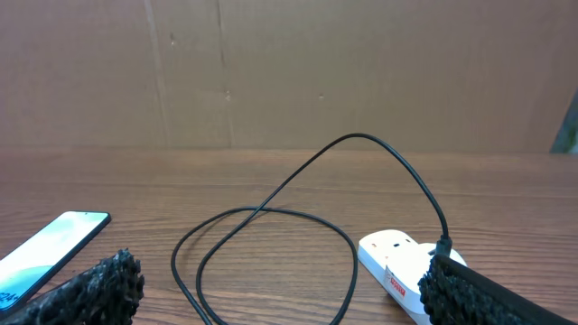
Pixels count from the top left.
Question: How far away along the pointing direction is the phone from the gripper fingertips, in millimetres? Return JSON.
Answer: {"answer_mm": 186}

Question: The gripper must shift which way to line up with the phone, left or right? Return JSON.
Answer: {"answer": "left"}

